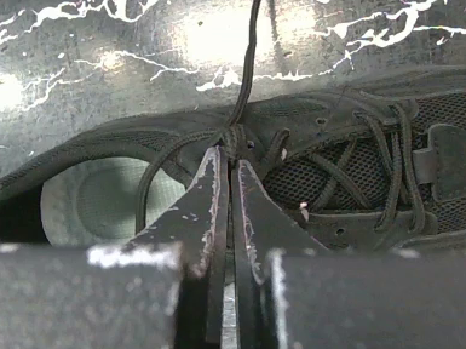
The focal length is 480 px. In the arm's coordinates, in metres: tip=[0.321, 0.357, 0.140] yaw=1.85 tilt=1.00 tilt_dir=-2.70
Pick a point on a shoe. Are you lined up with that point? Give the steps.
Shoe: at (423, 158)
Spot straight below the gripper: (287, 165)
Gap right in the image: about 0.063 m
Gap up in the image: about 0.003 m
Image right, in the arm's axes = (cos(yaw), sin(yaw)) = (cos(1.85), sin(1.85)) = (-0.276, 0.961)
Image up, in the arm's axes = (-sin(yaw), cos(yaw)) = (-0.961, -0.276)
Move = gap right * image right + gap up * image up = 0.063 * (-0.276, 0.961) + 0.003 * (-0.961, -0.276) = (-0.020, 0.060) m
Target = tip + move = (0.321, 0.357) + (-0.020, 0.060) = (0.301, 0.417) m
Length of the move = sqrt((-0.020)^2 + 0.060^2) = 0.063 m
Lined up (within 0.02 m)? 0.063 >= 0.02, so no
